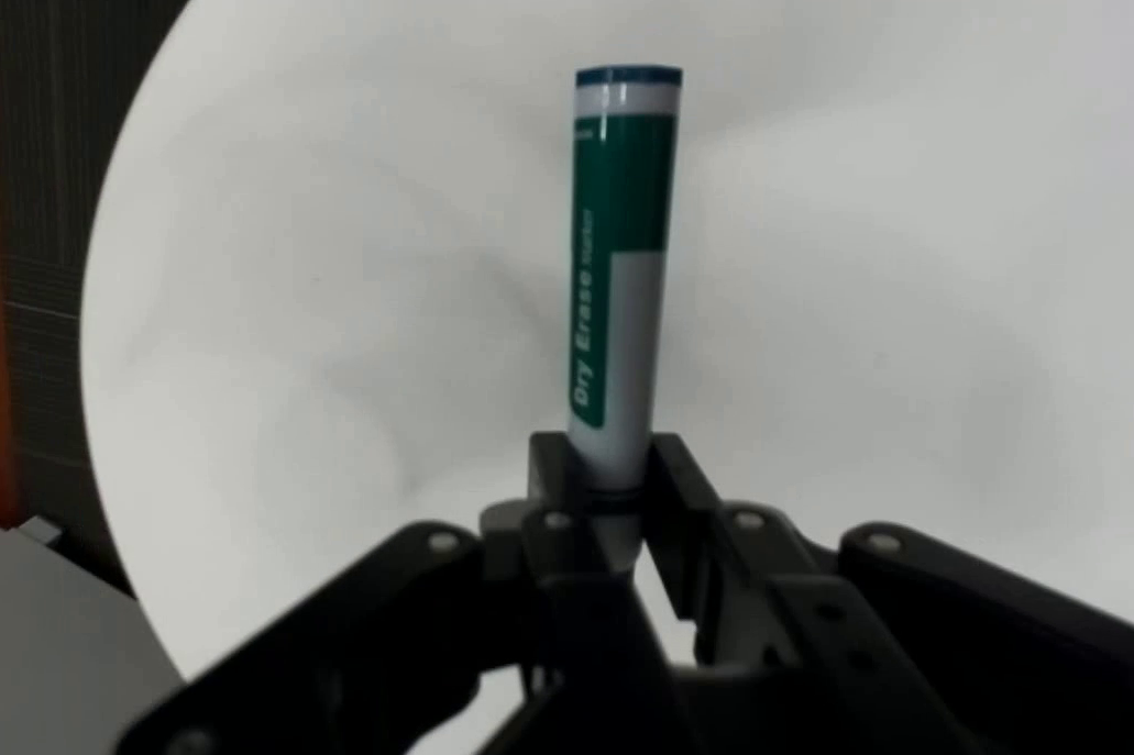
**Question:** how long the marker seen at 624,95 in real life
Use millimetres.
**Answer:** 76 millimetres

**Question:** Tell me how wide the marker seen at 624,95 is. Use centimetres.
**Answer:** 1.6 centimetres

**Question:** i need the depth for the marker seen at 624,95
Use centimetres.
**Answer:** 13.1 centimetres

